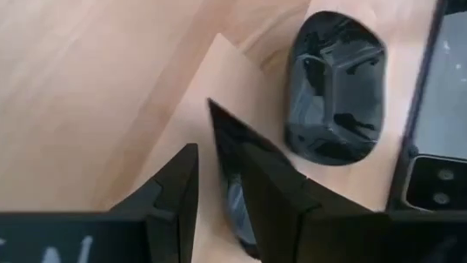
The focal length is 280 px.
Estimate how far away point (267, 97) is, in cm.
15.2
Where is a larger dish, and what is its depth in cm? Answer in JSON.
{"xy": [336, 88], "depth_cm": 15.6}
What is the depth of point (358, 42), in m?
0.160
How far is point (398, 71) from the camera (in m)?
0.235
